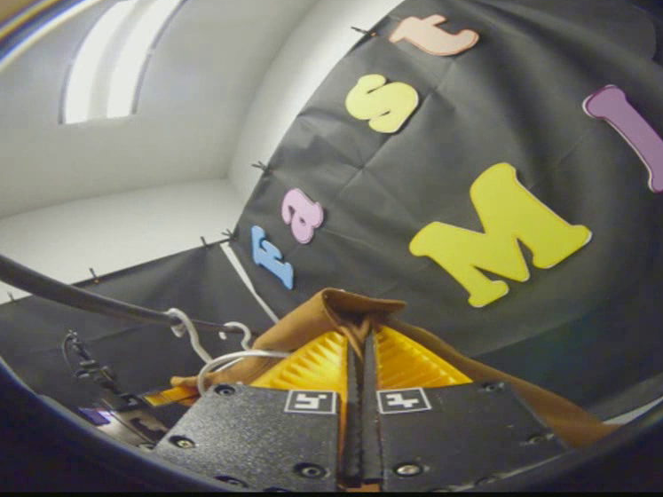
extra depth of point column 461, row 340 over point column 545, row 196 (m): 0.297
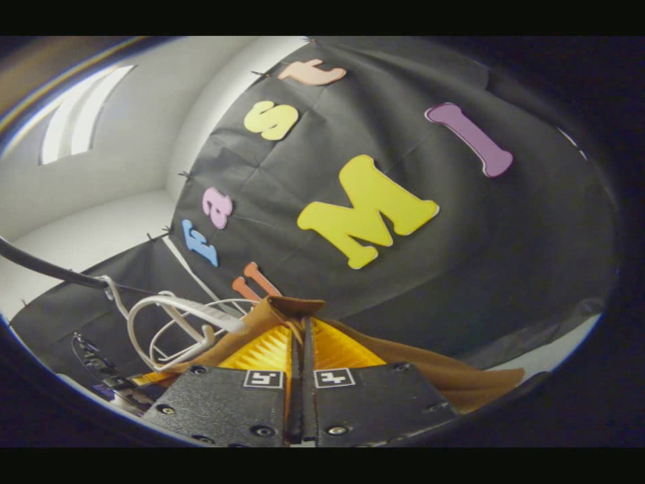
extra depth of point column 410, row 173 over point column 271, row 323 (m): 0.297
